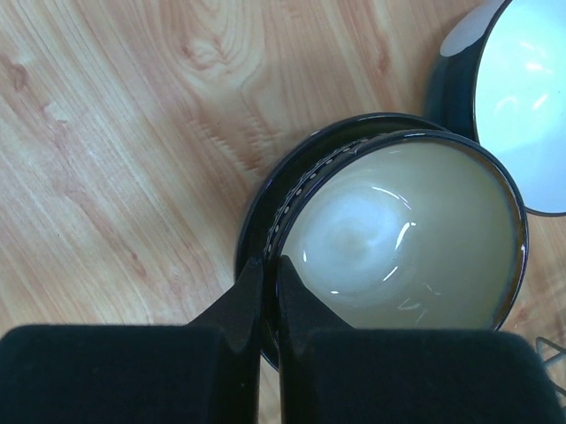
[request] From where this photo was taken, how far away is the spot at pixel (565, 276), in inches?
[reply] 11.3 in
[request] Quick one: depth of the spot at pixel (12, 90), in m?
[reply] 0.167 m
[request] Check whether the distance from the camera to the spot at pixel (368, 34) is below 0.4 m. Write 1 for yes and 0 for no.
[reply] 1
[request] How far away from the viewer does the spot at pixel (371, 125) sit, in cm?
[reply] 17.0 cm
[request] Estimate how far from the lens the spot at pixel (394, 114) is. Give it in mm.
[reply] 178 mm
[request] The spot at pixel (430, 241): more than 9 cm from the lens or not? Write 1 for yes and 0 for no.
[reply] 1
